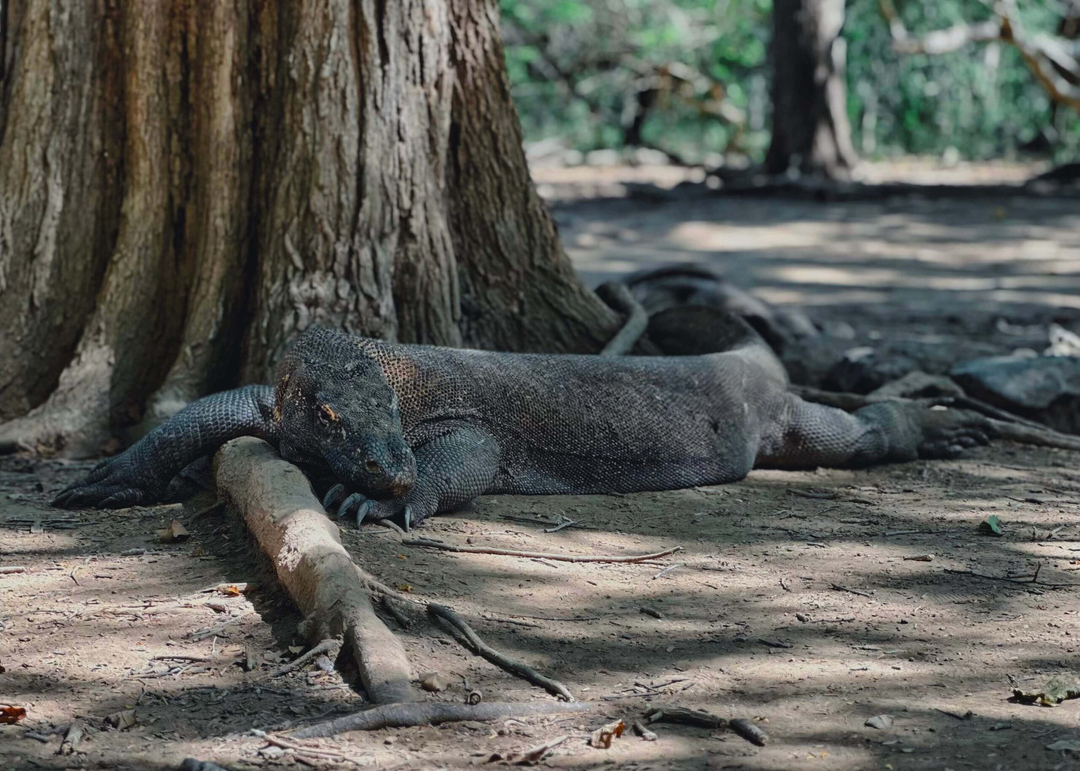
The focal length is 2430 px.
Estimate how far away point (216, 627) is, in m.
5.61
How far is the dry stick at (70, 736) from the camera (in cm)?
453.9
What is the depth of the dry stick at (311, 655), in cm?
526.6
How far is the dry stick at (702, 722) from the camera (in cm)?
487.9
